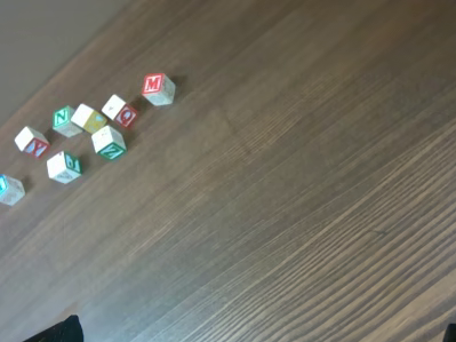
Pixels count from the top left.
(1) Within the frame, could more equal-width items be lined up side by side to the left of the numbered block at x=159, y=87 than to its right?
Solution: No.
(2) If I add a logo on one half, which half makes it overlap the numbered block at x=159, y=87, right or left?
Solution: Left.
